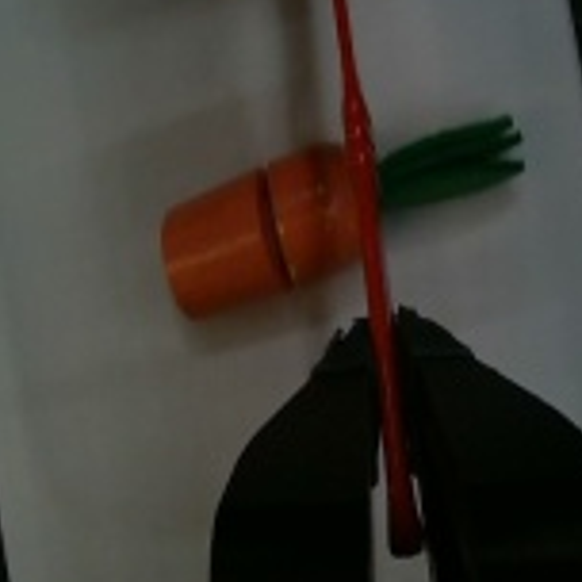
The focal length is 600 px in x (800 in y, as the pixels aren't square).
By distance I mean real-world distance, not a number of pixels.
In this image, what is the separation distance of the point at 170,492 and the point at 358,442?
193 mm

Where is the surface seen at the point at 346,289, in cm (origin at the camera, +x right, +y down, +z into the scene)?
(2.3, -0.1, 24.5)

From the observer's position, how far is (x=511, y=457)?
0.08 m

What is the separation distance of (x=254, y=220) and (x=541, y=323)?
116 mm

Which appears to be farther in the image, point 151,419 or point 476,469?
point 151,419

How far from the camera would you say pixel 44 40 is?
27.5 centimetres

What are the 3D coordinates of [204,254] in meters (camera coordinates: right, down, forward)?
(-0.030, -0.010, 0.221)

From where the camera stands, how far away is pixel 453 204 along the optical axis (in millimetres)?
235

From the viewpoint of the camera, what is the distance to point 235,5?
0.835 ft

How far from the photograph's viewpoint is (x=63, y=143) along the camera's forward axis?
0.896ft

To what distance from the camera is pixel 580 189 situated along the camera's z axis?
0.22 meters

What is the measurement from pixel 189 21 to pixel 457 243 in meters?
0.13

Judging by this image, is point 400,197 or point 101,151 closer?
point 400,197

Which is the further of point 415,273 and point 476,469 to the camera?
point 415,273

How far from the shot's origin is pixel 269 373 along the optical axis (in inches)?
9.96

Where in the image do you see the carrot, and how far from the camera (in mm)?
[269,231], 215 mm

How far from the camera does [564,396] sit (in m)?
0.23

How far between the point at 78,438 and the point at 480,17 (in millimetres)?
216
